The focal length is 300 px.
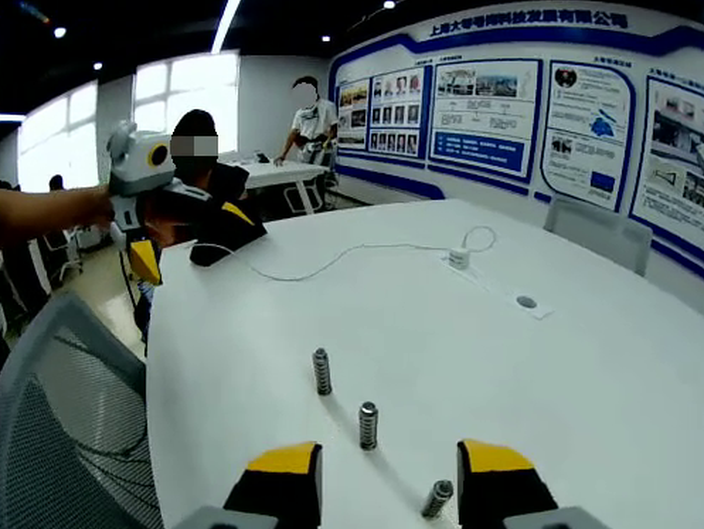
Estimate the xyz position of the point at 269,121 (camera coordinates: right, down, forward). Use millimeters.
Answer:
(-1332, -2258, 4199)

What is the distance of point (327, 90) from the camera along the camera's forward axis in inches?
174.55

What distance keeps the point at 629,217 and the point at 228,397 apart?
2223 mm

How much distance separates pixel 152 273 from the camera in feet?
0.686

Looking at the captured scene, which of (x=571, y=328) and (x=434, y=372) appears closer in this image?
(x=434, y=372)

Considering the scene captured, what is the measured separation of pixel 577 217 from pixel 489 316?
75.0 cm

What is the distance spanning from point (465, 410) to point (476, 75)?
2782 mm

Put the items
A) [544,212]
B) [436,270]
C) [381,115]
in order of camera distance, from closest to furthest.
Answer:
[436,270], [544,212], [381,115]

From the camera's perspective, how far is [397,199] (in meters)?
3.542

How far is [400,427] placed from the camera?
25.5cm

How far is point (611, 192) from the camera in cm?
139.0

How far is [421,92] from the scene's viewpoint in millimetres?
2741

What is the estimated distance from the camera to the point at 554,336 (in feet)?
1.222

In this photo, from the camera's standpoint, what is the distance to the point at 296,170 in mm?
2242

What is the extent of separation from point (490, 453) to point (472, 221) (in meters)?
0.942

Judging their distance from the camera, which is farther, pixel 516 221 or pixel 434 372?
pixel 516 221

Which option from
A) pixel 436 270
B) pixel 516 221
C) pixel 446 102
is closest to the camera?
pixel 436 270

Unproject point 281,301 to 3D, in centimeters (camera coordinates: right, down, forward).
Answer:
(-11.6, 5.8, 47.7)

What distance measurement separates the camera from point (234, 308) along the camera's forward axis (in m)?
0.459

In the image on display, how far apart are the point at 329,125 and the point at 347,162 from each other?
1.749 meters

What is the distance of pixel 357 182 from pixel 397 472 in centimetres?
427.4

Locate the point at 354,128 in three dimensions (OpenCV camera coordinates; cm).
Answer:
(-1.0, -196.7, 400.4)

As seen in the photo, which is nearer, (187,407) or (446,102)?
(187,407)
